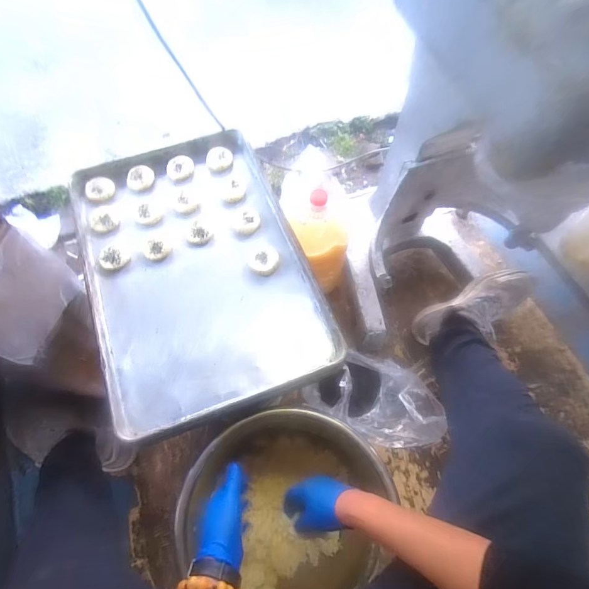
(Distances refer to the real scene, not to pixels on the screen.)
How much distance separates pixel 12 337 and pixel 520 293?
1069 millimetres

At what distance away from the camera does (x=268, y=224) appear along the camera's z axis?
0.73 m

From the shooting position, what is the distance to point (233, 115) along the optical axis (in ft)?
7.48

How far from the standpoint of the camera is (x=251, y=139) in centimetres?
231.8

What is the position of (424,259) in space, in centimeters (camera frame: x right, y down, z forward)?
(36.3, -9.7, 103.9)

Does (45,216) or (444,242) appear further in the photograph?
(45,216)

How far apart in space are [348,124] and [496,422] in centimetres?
208.6

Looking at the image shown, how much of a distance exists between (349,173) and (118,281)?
1810mm

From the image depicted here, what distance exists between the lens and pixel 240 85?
7.320 ft

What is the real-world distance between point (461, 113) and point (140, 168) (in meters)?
0.63

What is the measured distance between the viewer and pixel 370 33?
2.14 meters

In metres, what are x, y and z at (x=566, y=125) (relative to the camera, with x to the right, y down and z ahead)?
(0.301, -0.186, 0.424)

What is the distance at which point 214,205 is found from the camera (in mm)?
787

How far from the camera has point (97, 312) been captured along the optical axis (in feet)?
2.10

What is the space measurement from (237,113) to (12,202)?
1.39m

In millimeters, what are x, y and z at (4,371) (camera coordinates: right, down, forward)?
(-464, 124, 561)

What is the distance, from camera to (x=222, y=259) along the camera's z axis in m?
0.71

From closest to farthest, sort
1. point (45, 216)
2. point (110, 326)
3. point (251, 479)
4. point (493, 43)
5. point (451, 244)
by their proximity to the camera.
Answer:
point (493, 43) → point (110, 326) → point (251, 479) → point (451, 244) → point (45, 216)

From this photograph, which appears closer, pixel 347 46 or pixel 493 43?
pixel 493 43

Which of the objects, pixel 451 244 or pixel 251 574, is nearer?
pixel 251 574

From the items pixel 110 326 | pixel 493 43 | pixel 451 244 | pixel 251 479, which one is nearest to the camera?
pixel 493 43

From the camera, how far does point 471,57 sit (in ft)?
1.70

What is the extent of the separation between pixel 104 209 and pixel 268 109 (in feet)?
6.12
